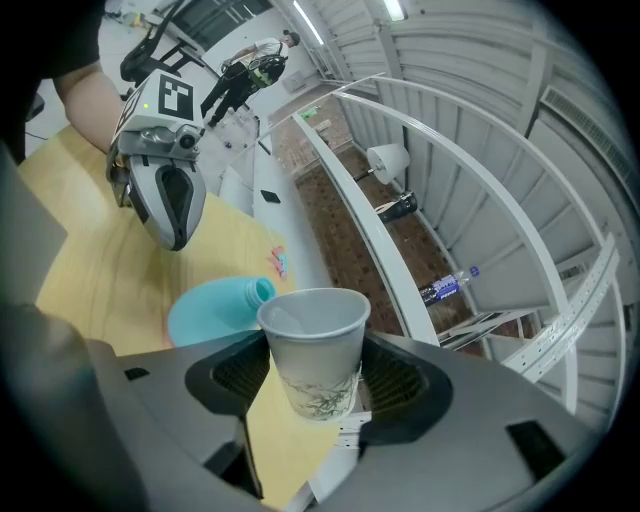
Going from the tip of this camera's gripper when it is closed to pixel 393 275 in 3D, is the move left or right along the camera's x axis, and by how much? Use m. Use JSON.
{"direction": "right", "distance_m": 0.191}

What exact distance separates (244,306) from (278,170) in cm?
142.4

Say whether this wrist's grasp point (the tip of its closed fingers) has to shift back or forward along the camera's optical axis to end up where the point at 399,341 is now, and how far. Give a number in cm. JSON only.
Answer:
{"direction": "back", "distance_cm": 3.7}

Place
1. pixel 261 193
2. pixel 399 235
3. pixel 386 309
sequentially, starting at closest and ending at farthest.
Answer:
1. pixel 261 193
2. pixel 386 309
3. pixel 399 235

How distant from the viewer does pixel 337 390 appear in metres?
0.07

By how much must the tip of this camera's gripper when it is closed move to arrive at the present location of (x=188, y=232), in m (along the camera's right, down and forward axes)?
(-0.121, -0.078, 0.018)

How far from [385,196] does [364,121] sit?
61.1cm

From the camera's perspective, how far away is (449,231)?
0.67 meters

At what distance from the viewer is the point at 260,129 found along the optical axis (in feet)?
9.95

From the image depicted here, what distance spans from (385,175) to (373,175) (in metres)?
0.65

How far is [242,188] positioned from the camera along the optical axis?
1.34m

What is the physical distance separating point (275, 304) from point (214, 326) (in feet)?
0.19

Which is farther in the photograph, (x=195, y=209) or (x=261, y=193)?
(x=261, y=193)

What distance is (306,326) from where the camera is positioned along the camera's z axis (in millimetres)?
107

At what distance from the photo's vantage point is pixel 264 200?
0.74 m

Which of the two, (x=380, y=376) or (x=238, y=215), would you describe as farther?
(x=238, y=215)

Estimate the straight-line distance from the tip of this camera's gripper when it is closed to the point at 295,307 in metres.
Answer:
0.02

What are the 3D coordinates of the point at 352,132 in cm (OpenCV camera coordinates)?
(38.1, -130.4, 129.3)

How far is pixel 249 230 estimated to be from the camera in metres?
0.36

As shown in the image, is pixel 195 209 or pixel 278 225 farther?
pixel 278 225

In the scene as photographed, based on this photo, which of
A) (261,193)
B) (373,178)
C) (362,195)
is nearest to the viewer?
(362,195)

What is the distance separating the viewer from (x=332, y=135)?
1725 mm

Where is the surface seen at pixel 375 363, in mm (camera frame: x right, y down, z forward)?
(34, 60, 72)

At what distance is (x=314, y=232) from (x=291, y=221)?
0.41m

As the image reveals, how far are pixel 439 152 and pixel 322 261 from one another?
3.053ft

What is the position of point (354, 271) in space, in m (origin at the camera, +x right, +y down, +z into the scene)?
(0.271, 0.099, 1.044)

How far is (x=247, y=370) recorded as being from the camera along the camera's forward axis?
66mm
